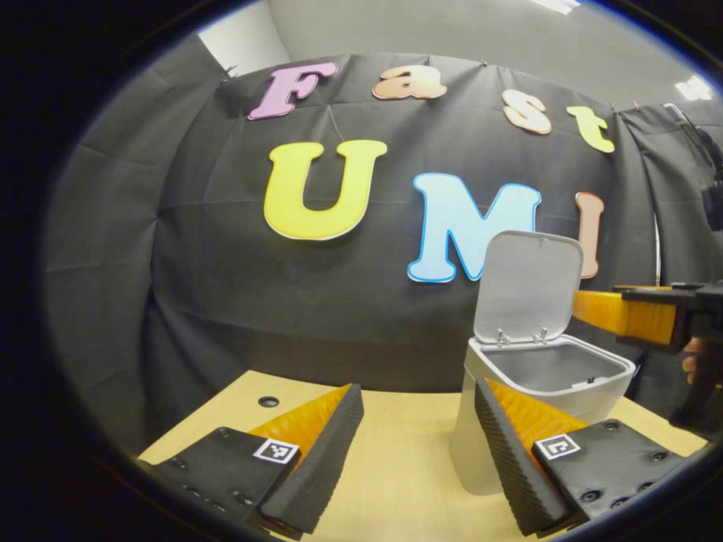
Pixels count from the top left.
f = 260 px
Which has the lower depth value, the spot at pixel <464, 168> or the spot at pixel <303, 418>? The spot at pixel <303, 418>.
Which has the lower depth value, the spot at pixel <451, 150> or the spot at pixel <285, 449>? The spot at pixel <285, 449>.
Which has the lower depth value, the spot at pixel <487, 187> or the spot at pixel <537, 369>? The spot at pixel <537, 369>.
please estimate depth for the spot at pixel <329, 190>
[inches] About 26.9 in.
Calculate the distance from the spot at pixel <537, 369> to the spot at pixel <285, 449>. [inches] About 18.0 in.
